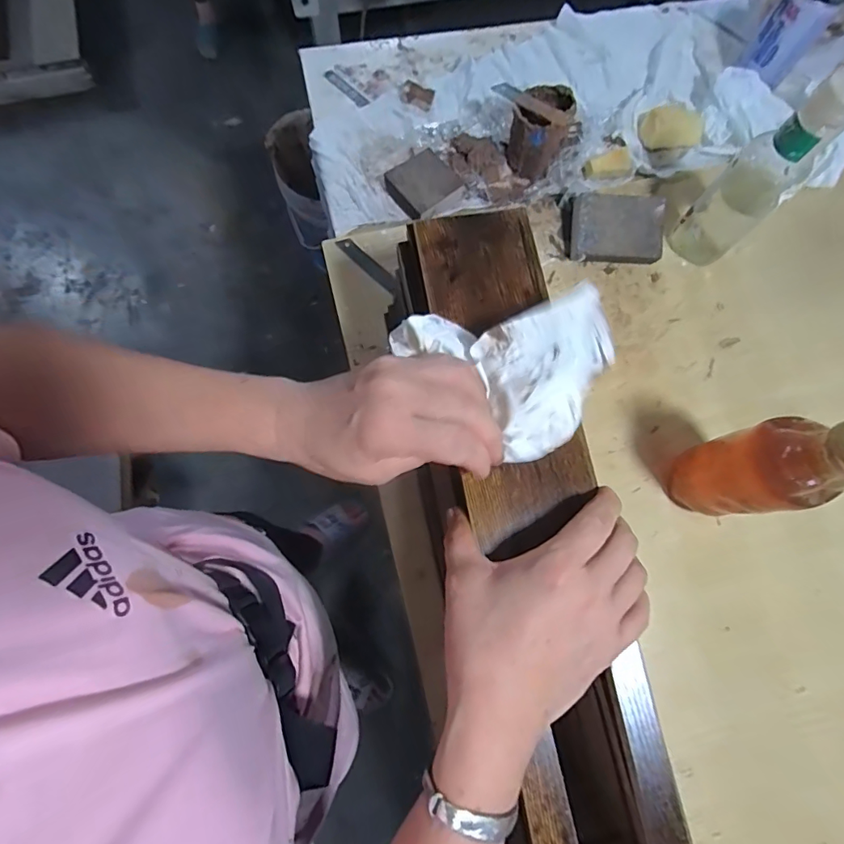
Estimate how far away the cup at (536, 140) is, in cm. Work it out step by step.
Endpoints: (552, 86), (531, 183)
Physical span ≈ 11.8 cm
Span in pixels = √((552 - 531)² + (183 - 86)²) = 99 px
Focal length ≈ 470 px
Depth = focal length × physical span / span in pixels = 470 × 11.8 / 99 = 56.0 cm
